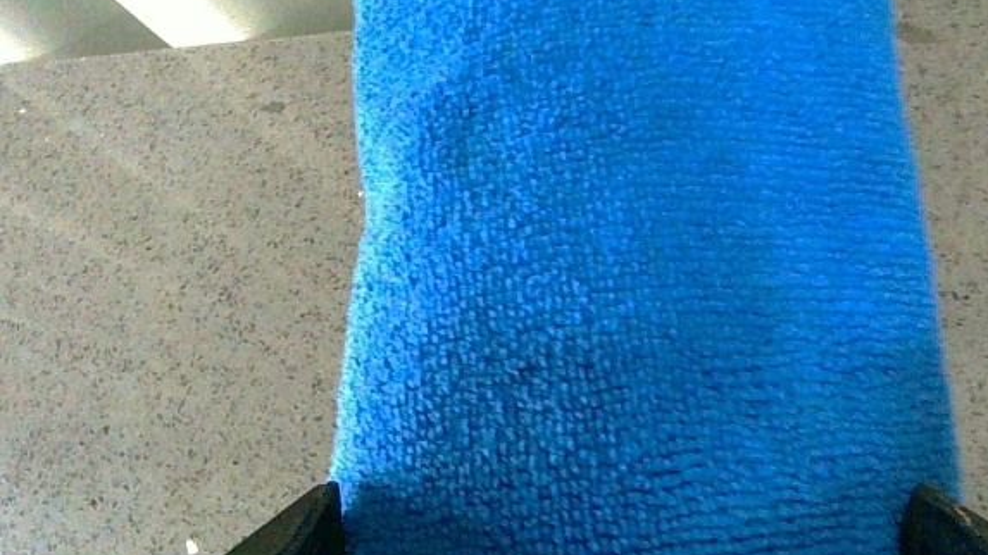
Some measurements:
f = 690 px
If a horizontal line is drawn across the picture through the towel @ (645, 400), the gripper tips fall below it.
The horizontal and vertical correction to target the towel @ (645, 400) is 0.4 cm right and 1.9 cm up.
